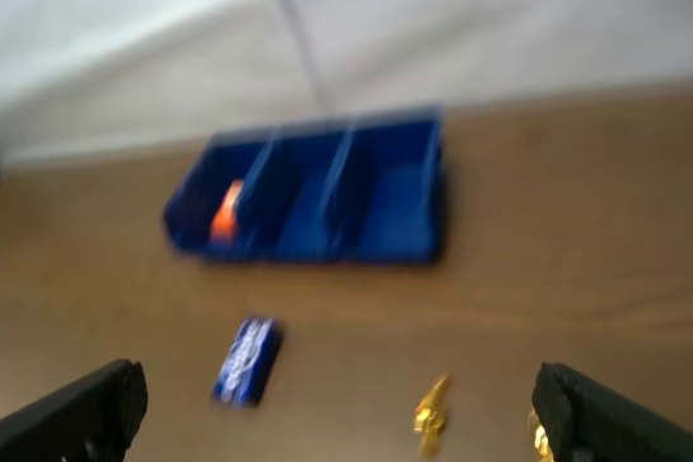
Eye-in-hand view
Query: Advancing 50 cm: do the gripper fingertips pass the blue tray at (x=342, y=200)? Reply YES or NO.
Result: YES.
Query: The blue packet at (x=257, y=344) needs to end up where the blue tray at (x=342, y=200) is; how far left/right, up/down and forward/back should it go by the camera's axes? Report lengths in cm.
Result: right: 7.4 / up: 12.9 / forward: 3.9
